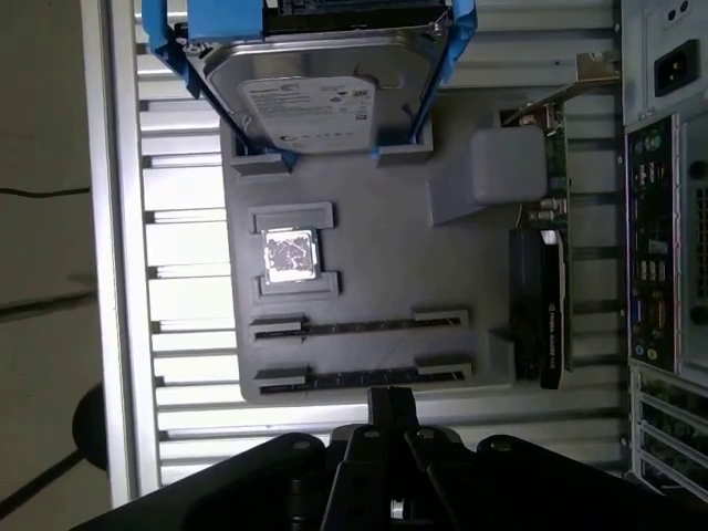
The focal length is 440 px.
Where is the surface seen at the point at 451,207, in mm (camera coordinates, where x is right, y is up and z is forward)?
(53, 34, 236)

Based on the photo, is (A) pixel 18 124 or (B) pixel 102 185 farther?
(A) pixel 18 124

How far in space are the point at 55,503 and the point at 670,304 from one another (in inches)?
57.35

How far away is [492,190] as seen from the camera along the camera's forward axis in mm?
170

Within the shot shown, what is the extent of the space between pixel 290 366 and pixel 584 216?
23.8 cm

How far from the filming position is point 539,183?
0.554 ft

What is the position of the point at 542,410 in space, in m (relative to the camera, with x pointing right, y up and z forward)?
(0.138, -0.103, 0.319)

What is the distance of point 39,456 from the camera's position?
1.174 m

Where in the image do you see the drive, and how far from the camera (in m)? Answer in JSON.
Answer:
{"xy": [322, 93], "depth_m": 0.199}

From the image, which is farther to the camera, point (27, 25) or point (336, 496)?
point (27, 25)

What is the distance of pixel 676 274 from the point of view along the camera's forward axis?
25.8 centimetres

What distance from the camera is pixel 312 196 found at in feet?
0.995

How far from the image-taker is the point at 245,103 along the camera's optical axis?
203 millimetres

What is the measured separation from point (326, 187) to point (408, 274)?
8.3cm

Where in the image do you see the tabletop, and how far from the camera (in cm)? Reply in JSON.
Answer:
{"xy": [183, 288], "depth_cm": 31.3}

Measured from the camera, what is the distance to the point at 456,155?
305 mm

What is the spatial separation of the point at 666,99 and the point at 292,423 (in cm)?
33.6

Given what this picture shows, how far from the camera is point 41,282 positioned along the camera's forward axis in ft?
3.785

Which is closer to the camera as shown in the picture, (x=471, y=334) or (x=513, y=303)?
(x=513, y=303)
